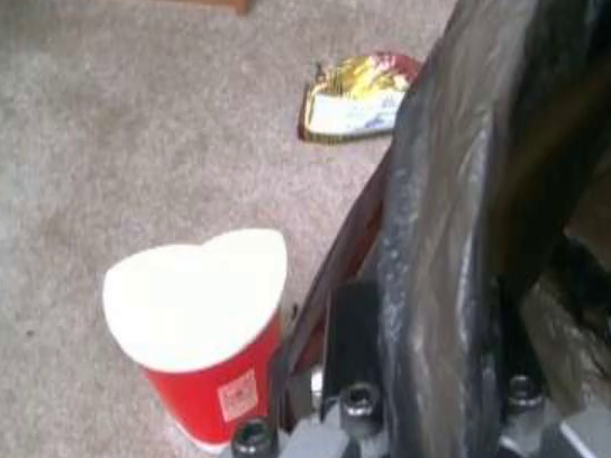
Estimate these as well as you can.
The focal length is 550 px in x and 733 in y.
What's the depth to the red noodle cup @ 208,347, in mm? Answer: about 400 mm
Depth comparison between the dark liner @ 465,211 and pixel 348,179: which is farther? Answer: pixel 348,179
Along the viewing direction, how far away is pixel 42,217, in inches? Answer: about 24.4 in
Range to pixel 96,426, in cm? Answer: about 49.9 cm
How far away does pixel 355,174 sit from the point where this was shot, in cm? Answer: about 62.4 cm
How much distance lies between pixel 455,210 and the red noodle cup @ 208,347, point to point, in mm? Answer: about 322 mm
